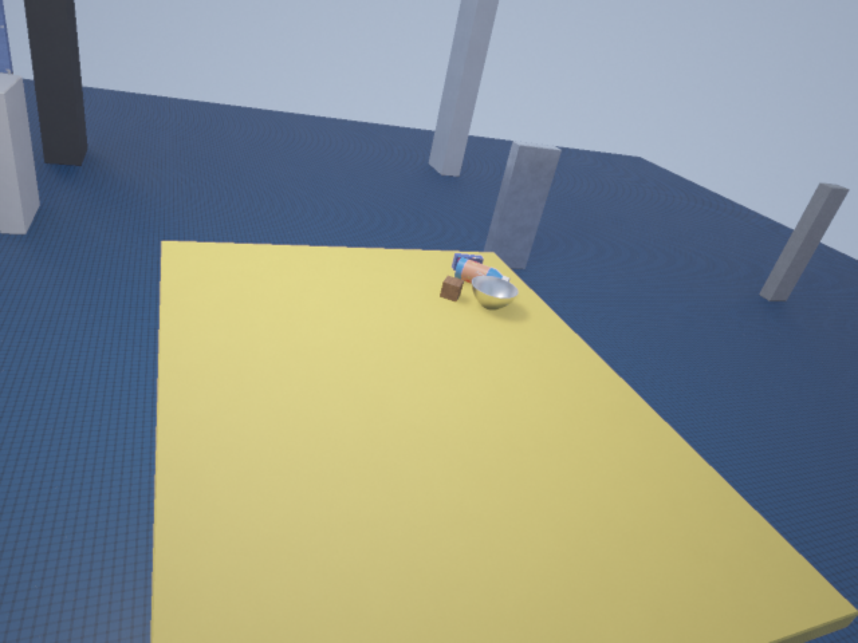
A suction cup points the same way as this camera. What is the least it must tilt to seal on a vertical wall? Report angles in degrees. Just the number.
29
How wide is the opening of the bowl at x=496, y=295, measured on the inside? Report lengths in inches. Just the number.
3.5
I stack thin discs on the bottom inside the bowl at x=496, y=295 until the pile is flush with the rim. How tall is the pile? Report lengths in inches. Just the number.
1.6
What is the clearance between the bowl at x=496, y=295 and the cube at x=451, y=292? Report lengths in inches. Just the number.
0.7
